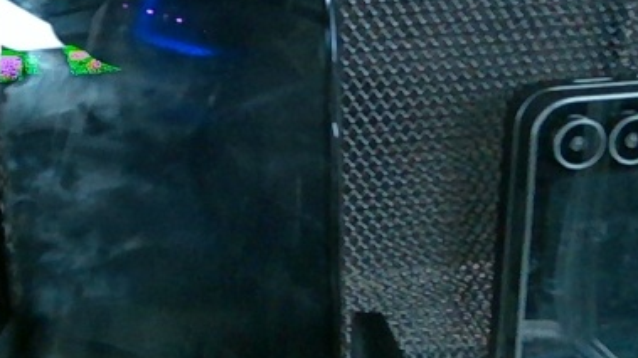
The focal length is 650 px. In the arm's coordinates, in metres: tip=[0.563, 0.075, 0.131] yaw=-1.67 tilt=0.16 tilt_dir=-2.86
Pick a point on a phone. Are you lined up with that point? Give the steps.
Phone: pixel (632, 271)
Going straight down, the gripper lands at: (191, 335)
Error right in the picture ~ 0.110 m
Error up in the picture ~ 0.015 m
Picture right, in the arm's axes = (cos(yaw), sin(yaw)) = (cos(-1.67), sin(-1.67)) = (-0.099, -0.995)
Picture up, in the arm's axes = (-sin(yaw), cos(yaw)) = (0.995, -0.099)
Move = error right * picture right + error up * picture up = 0.110 * (-0.099, -0.995) + 0.015 * (0.995, -0.099) = (0.004, -0.111) m
New position = tip + move = (0.563, 0.075) + (0.004, -0.111) = (0.567, -0.036) m
Distance to move = sqrt(0.004**2 + (-0.111)**2) = 0.111 m
Lined up (within 0.02 m)? 0.111 >= 0.02, so no
